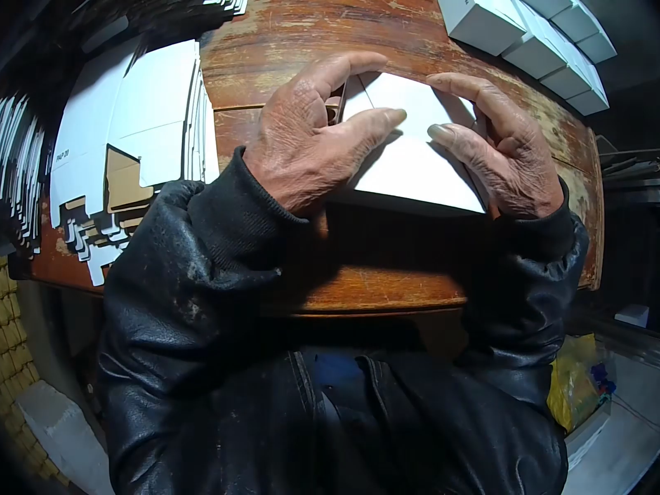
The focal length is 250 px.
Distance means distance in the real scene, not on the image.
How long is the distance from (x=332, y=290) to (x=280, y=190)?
135mm

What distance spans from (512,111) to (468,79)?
37 millimetres

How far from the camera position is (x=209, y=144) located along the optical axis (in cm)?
21.1

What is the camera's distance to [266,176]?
4.78 inches

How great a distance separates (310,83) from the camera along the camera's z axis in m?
0.12

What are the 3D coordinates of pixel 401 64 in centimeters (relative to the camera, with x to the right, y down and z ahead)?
(8.1, -21.4, 23.2)

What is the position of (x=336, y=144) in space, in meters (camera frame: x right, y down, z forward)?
(0.003, -0.055, 0.127)

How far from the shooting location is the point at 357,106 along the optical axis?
150mm

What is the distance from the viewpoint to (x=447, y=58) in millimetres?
239

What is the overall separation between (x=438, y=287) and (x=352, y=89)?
0.21 m

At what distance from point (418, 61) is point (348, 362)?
0.40m

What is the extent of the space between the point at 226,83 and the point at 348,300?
0.857 ft

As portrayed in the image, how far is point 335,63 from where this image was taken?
0.12 meters

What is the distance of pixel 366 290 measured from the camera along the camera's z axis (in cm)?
24.2

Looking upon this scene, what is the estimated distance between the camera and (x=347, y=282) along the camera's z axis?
0.24 meters

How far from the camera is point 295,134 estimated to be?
0.393ft

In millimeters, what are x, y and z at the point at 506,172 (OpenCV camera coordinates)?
(117, -50, 134)

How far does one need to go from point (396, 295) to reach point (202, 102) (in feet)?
0.91
